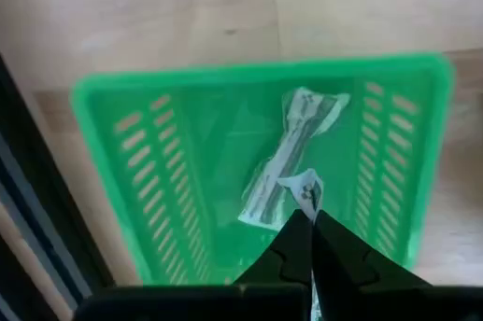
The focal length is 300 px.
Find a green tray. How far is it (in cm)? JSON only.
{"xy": [118, 135], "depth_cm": 10.1}
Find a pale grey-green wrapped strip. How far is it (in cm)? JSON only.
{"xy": [291, 150], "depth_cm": 14.2}
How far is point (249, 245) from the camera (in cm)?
18.6
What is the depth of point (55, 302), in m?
0.206
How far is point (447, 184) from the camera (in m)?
0.167
